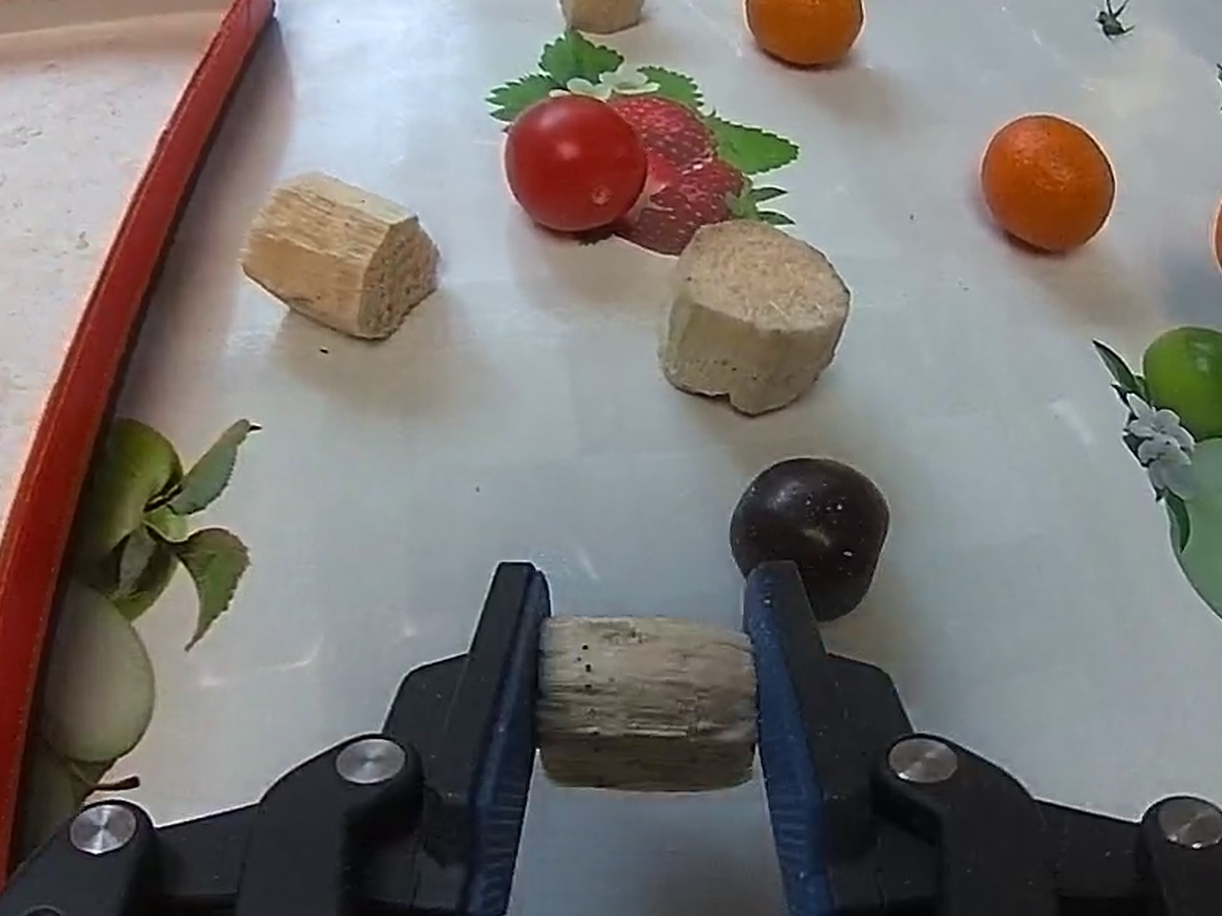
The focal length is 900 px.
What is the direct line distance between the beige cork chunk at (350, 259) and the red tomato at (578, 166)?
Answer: 2.1 inches
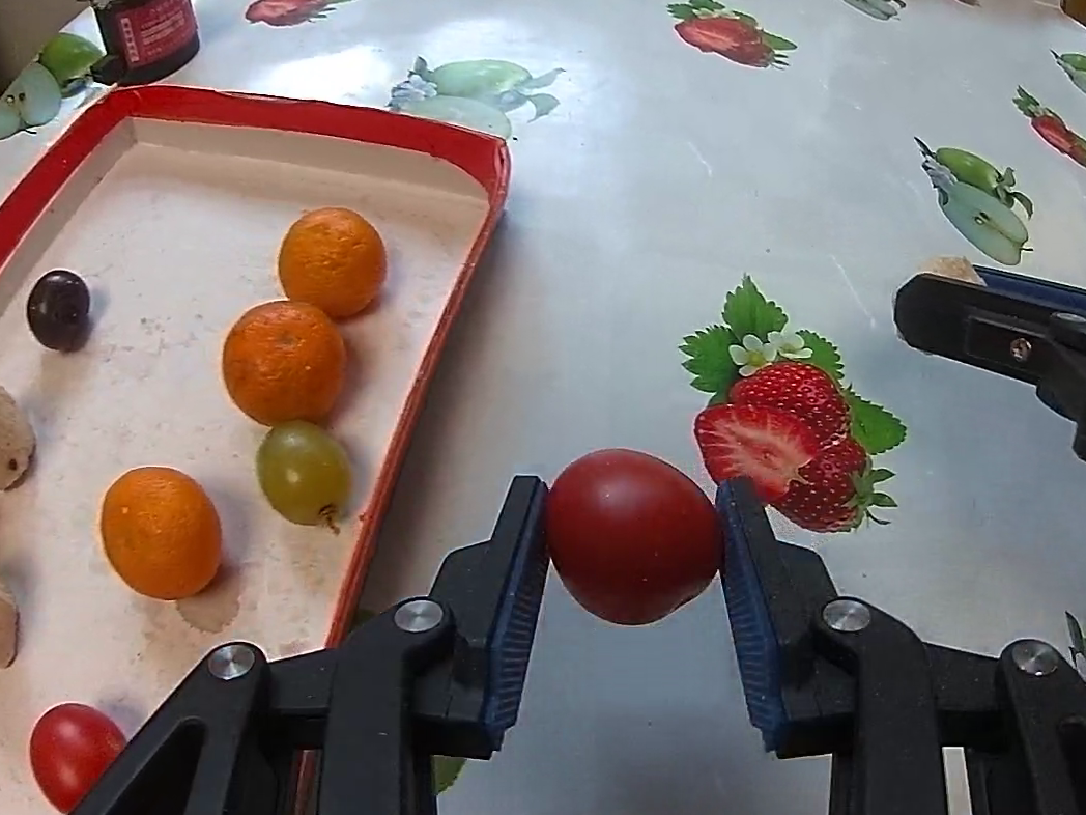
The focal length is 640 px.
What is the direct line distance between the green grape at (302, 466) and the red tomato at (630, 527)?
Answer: 3.5 inches
